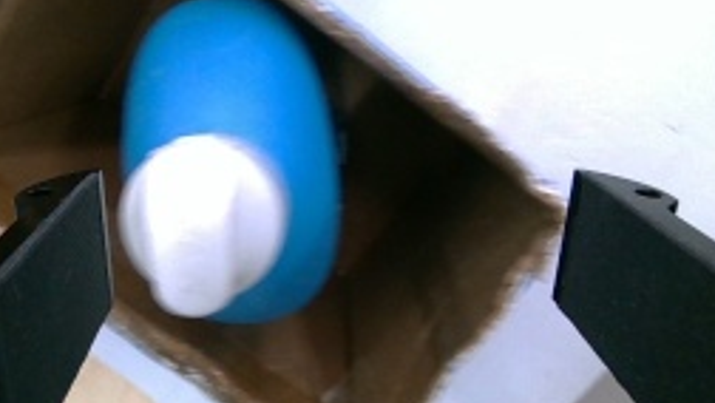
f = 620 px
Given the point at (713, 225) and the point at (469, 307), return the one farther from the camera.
The more distant is the point at (713, 225).
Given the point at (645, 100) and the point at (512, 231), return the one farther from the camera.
The more distant is the point at (645, 100).
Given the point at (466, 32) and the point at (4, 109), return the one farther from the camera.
The more distant is the point at (466, 32).
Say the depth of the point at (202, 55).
Estimated at 14.5 cm.
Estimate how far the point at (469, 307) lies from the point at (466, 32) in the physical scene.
That's roughly 17.2 cm.
